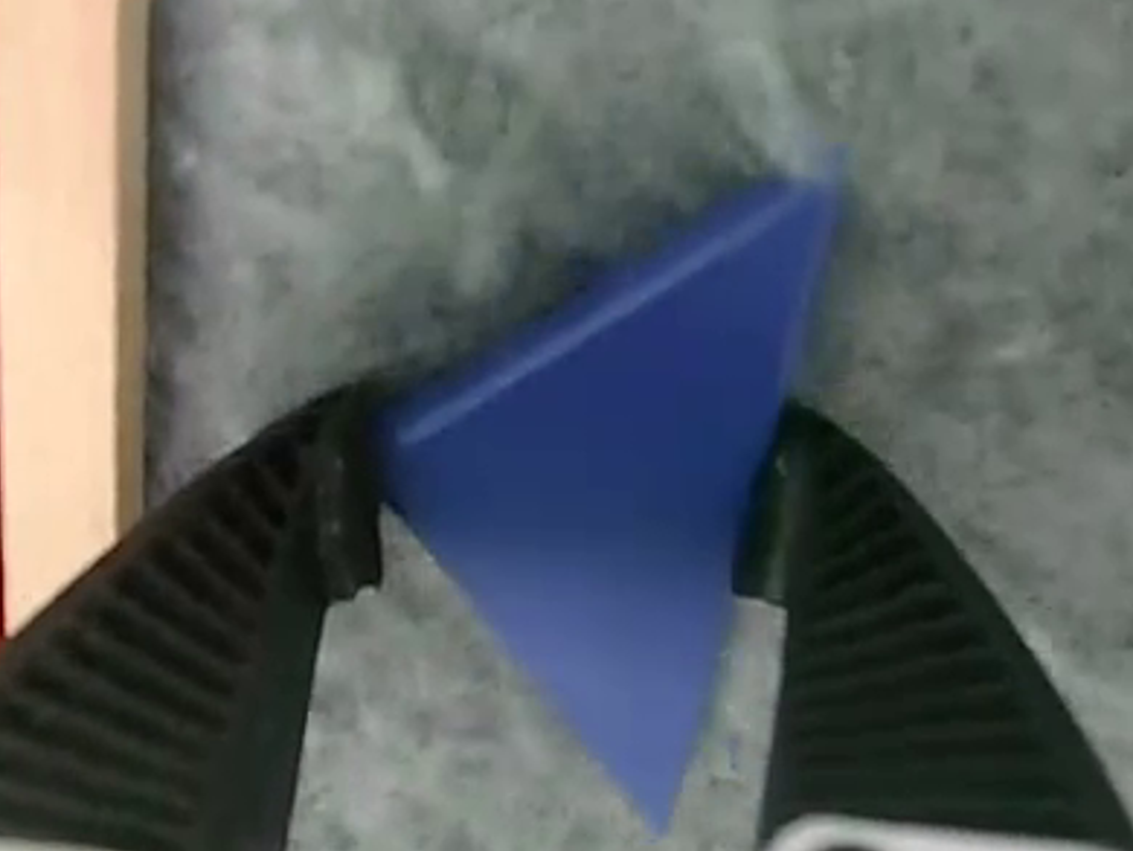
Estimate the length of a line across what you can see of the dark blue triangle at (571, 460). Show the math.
True size: about 3.2 cm
Edge pixels: (388, 412), (747, 507)
Size in pixels = sqrt((747 - 388)^2 + (507 - 412)^2) = 371 px
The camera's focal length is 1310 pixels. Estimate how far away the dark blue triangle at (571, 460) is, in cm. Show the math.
Distance from the camera = focal length * true size / size in pixels = 1310 * 3.2 / 371 = 11.3 cm
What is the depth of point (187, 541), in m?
0.100
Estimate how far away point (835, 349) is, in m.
0.115
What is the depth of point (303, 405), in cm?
11.4
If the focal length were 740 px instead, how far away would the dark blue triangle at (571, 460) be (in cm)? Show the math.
Distance from the camera = focal length * true size / size in pixels = 740 * 3.2 / 371 = 6.4 cm
